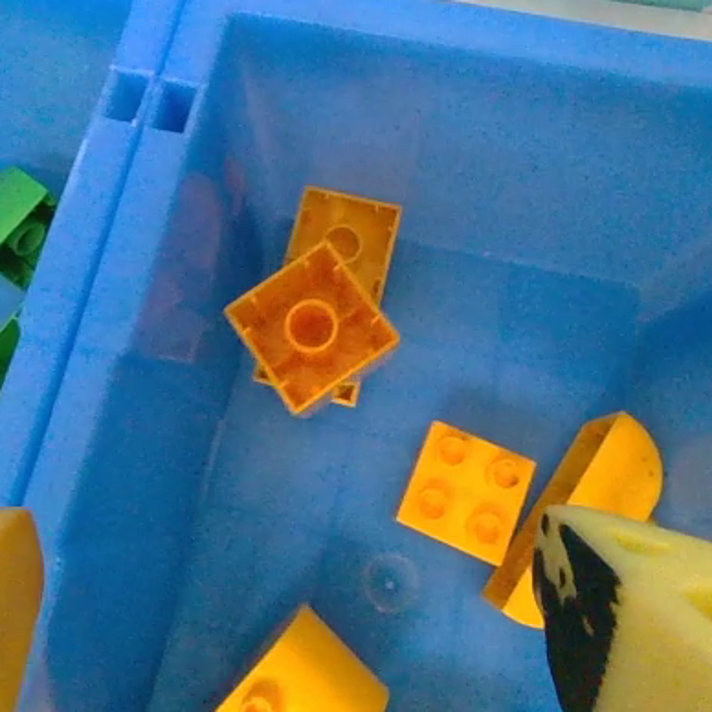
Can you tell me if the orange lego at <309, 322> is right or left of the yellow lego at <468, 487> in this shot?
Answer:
left
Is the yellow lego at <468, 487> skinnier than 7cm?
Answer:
Yes.
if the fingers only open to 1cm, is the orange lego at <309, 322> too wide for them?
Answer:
Yes.
